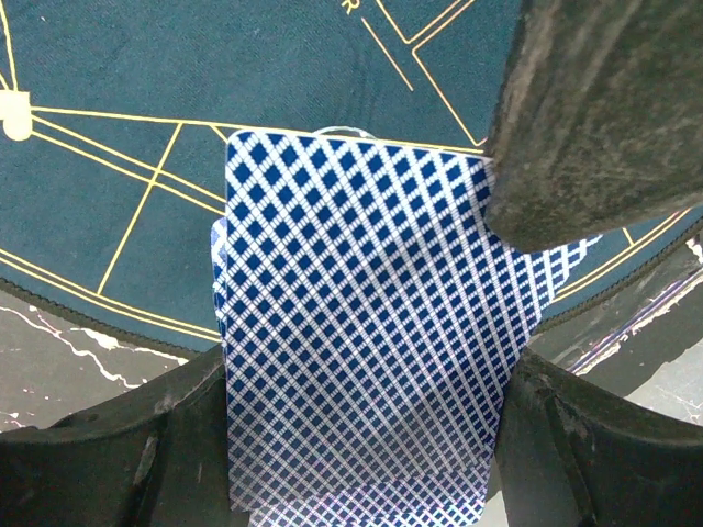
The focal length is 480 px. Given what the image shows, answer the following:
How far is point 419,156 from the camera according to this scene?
3.18 inches

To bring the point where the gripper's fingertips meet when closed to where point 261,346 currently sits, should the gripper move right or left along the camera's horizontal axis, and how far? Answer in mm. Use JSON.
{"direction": "left", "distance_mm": 26}

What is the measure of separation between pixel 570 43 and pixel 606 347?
0.33 meters

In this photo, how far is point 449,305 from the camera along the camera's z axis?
0.10 m

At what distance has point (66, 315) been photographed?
0.904ft

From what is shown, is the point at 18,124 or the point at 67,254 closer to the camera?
the point at 18,124

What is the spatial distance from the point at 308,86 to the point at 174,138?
2.77 inches

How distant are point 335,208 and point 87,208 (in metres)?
0.21

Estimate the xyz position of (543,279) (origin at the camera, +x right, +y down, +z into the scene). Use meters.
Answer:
(0.041, 0.003, 0.098)

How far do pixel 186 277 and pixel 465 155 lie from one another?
8.73 inches

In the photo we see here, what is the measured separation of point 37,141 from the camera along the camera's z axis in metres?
0.23

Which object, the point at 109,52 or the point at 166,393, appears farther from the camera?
the point at 109,52

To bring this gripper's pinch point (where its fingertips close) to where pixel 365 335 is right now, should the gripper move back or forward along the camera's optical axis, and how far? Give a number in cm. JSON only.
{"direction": "back", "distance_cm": 5.0}

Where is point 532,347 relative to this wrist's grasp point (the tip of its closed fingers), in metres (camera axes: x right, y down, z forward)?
(0.118, 0.039, 0.172)

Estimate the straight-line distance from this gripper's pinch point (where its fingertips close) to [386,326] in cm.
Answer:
5.1

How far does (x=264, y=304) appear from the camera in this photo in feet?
0.31

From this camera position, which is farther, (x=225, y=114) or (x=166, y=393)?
(x=225, y=114)

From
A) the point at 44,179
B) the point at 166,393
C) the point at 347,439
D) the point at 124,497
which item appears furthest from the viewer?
the point at 44,179

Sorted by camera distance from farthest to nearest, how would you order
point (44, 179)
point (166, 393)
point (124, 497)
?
point (44, 179) → point (166, 393) → point (124, 497)

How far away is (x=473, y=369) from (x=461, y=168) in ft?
0.15

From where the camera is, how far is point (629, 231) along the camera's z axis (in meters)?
0.28

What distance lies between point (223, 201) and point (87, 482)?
20.8cm

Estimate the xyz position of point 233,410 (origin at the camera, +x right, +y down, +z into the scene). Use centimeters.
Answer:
(-2.5, 3.1, 10.1)

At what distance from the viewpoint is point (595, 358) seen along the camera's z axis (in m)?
0.33

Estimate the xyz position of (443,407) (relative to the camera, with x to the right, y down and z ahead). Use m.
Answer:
(0.021, 0.034, 0.109)

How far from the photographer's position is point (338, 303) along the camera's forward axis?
0.10 meters

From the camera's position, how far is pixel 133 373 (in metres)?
0.30
